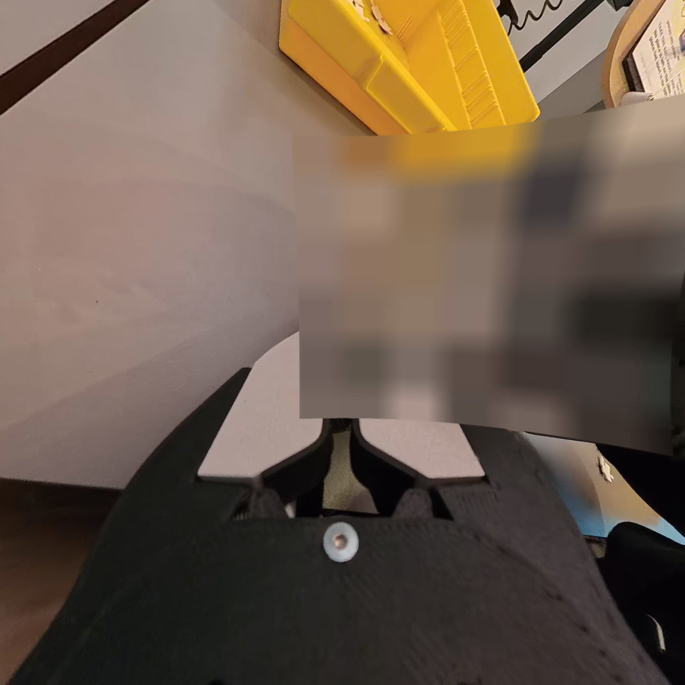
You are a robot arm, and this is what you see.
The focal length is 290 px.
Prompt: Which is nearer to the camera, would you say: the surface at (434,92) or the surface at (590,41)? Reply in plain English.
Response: The surface at (434,92), by the look of it.

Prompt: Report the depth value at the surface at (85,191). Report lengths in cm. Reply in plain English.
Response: Looks like 10.5 cm.

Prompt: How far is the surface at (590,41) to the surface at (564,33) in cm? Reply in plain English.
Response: The distance is about 305.2 cm.

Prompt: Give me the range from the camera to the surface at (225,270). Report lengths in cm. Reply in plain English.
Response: Somewhere near 13.0 cm.

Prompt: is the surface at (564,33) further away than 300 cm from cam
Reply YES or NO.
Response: NO

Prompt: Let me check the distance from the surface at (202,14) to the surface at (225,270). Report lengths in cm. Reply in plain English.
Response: Just about 17.0 cm.

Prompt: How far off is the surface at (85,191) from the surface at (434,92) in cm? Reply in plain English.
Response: Just about 39.6 cm.

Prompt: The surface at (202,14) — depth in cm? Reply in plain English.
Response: Somewhere near 17.1 cm.

